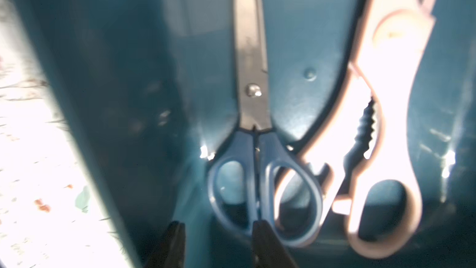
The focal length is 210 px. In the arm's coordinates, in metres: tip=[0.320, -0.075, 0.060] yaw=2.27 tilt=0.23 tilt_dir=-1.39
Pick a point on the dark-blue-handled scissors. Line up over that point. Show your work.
Dark-blue-handled scissors: at (256, 148)
Spot straight below the gripper: (229, 170)
Error right in the picture ≈ 0.017 m
Error up in the picture ≈ 0.020 m
Picture right, in the arm's axes = (cos(yaw), sin(yaw)) = (cos(2.27), sin(2.27)) = (-0.644, 0.765)
Picture up, in the arm's axes = (-sin(yaw), cos(yaw)) = (-0.765, -0.644)
Move = error right * picture right + error up * picture up = 0.017 * (-0.644, 0.765) + 0.020 * (-0.765, -0.644) = (-0.026, 0.000) m
New position = tip + move = (0.320, -0.075) + (-0.026, 0.000) = (0.294, -0.075) m
Distance to move = sqrt((-0.026)^2 + 0.000^2) = 0.026 m
Lined up before moving (within 0.02 m)? 0.026 >= 0.02, so no
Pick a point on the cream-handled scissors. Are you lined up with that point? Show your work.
Cream-handled scissors: at (396, 22)
Spot straight below the gripper: (229, 170)
Error right in the picture ≈ 0.069 m
Error up in the picture ≈ 0.084 m
Picture right, in the arm's axes = (cos(yaw), sin(yaw)) = (cos(2.27), sin(2.27)) = (-0.644, 0.765)
Picture up, in the arm's axes = (-sin(yaw), cos(yaw)) = (-0.765, -0.644)
Move = error right * picture right + error up * picture up = 0.069 * (-0.644, 0.765) + 0.084 * (-0.765, -0.644) = (-0.109, -0.001) m
New position = tip + move = (0.320, -0.075) + (-0.109, -0.001) = (0.211, -0.076) m
Distance to move = sqrt((-0.109)^2 + (-0.001)^2) = 0.109 m
Lined up (within 0.02 m)? 0.109 >= 0.02, so no
